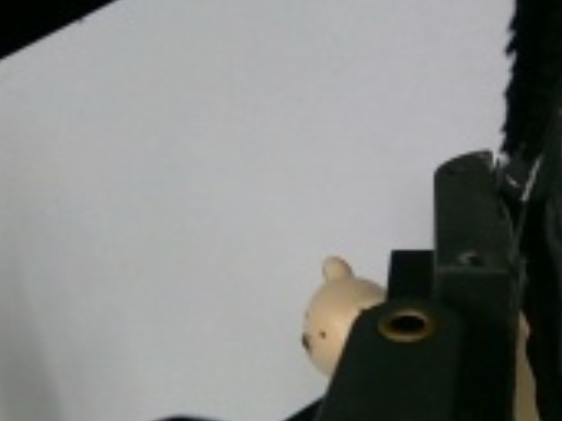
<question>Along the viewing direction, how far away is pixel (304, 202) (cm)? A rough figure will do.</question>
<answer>33cm</answer>
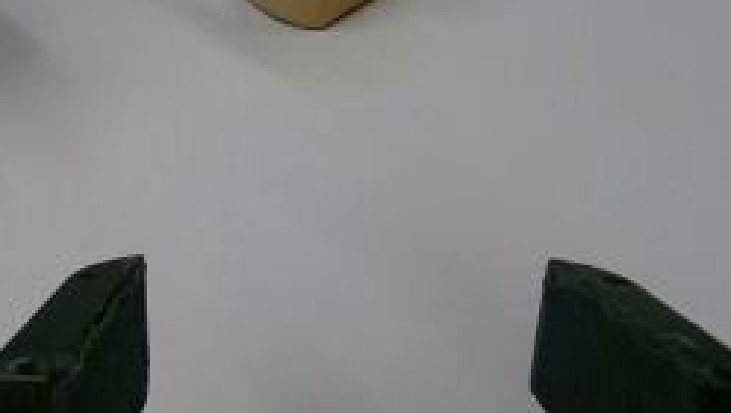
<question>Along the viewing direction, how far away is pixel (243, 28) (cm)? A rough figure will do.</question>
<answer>30cm</answer>
